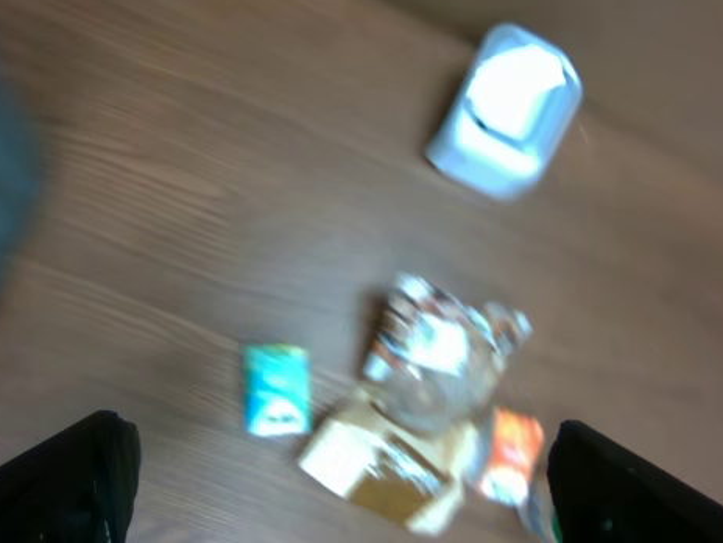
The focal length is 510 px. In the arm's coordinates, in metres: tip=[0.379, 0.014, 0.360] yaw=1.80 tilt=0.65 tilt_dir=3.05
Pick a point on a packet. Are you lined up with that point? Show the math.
Packet: at (278, 412)
Spot straight below the gripper: (239, 363)
Offset right in the picture ~ 0.031 m
Offset up in the picture ~ -0.039 m
Picture right, in the arm's axes = (cos(yaw), sin(yaw)) = (cos(1.80), sin(1.80)) = (-0.227, 0.974)
Picture up, in the arm's axes = (-sin(yaw), cos(yaw)) = (-0.974, -0.227)
Move = offset right * picture right + offset up * picture up = 0.031 * (-0.227, 0.974) + (-0.039) * (-0.974, -0.227) = (0.031, 0.039) m
Goal = tip + move = (0.379, 0.014) + (0.031, 0.039) = (0.410, 0.053) m
Distance to move = sqrt(0.031**2 + 0.039**2) = 0.050 m
Lined up (within 0.02 m)? 0.050 >= 0.02, so no
